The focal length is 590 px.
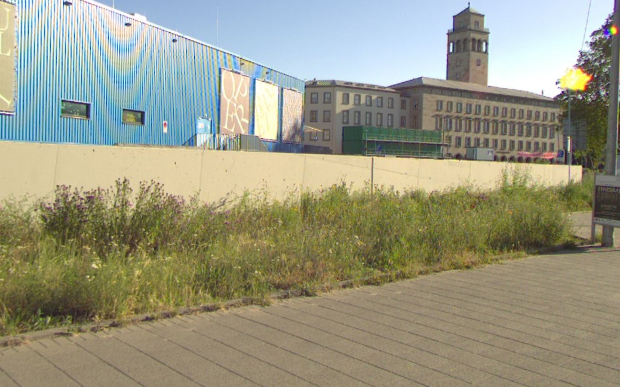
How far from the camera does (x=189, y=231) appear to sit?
26.4 ft

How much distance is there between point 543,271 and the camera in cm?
825

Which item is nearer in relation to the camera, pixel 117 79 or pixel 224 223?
pixel 224 223

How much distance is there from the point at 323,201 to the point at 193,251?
5169mm

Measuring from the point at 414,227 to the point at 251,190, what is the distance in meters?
3.08

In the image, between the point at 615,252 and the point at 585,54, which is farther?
the point at 585,54

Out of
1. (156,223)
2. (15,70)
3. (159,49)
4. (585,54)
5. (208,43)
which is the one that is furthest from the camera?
(585,54)

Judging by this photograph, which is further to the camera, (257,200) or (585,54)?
(585,54)

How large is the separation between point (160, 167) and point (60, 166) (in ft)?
5.77

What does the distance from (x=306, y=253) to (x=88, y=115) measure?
22976mm

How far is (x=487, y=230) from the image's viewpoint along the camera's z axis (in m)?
9.72

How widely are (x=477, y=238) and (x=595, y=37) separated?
83.5 meters

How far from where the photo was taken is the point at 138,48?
30.3 m

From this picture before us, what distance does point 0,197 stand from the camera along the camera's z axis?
24.9 ft

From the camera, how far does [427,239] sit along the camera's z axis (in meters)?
8.89

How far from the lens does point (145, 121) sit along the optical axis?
31190 mm

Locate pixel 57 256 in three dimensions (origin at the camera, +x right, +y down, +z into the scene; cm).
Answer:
(-258, 62, 581)

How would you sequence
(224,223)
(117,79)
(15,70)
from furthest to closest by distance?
(117,79) > (15,70) > (224,223)

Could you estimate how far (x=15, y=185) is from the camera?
7.76 m

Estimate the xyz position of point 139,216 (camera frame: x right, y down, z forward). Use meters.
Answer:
(-2.06, 0.27, 6.96)

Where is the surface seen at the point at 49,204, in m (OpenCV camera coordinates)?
(-2.99, 0.14, 6.49)

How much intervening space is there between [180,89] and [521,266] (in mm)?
28741

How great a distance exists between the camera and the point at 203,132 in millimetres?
37184
